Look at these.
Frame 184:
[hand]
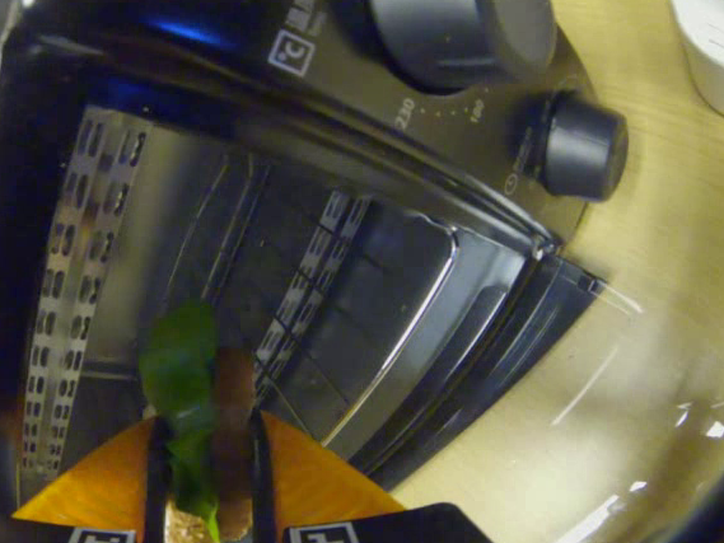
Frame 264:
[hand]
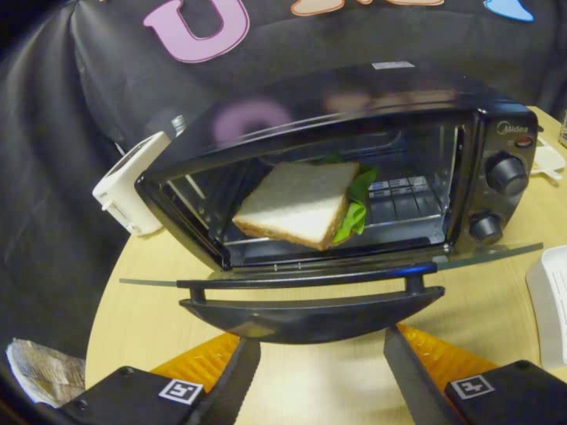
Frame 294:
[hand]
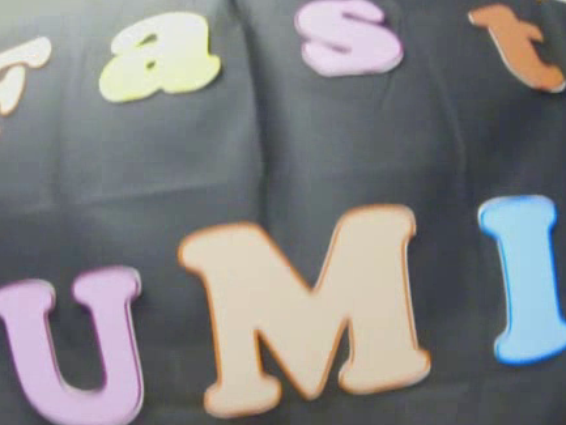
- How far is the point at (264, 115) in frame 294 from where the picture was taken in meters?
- 0.713 m.
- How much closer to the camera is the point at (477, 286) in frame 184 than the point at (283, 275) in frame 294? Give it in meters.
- 0.451 m.
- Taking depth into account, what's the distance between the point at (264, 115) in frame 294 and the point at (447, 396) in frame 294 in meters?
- 0.607 m.
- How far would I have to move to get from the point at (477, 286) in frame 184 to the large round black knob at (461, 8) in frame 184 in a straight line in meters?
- 0.134 m.
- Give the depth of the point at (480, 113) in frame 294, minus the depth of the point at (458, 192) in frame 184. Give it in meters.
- 0.617 m.
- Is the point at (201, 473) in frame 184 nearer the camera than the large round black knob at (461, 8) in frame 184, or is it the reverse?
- The large round black knob at (461, 8) in frame 184.
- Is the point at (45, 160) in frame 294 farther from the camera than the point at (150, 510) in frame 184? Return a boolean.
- True
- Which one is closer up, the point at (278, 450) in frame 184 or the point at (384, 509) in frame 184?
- The point at (384, 509) in frame 184.
